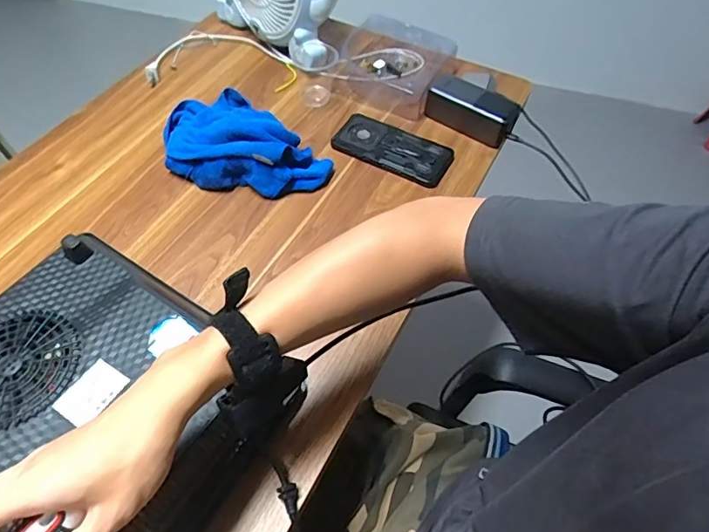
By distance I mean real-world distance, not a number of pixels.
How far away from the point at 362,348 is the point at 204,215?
279mm

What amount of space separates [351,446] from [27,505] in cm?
46.5

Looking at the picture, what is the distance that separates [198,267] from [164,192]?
5.66 inches

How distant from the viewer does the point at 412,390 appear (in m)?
0.80

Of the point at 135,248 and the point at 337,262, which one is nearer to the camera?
the point at 337,262

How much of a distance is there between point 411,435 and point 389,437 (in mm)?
28

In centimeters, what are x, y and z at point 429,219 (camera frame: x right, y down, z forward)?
(5.7, -3.6, 37.5)

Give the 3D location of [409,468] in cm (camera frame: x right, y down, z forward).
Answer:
(6.9, 25.9, 62.3)

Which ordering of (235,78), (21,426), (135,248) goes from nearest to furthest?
(21,426), (135,248), (235,78)

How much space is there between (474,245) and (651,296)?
113 millimetres

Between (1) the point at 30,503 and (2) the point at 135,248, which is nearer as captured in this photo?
(1) the point at 30,503

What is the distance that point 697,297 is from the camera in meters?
0.27

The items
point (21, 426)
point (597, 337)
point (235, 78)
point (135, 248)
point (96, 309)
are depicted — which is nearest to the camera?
point (597, 337)

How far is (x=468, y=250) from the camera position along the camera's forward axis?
1.176ft

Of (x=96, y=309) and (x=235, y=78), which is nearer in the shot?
(x=96, y=309)

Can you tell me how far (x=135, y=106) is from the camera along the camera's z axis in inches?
30.37

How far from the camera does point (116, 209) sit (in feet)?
2.06

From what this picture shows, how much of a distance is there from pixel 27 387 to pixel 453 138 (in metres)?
0.63

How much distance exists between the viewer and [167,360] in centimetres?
32.4

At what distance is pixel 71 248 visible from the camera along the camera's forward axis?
518 millimetres

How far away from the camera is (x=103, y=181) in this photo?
0.66 metres

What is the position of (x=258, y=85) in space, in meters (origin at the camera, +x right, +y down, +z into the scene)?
(-0.168, -0.314, 0.834)

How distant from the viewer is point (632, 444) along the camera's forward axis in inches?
10.99
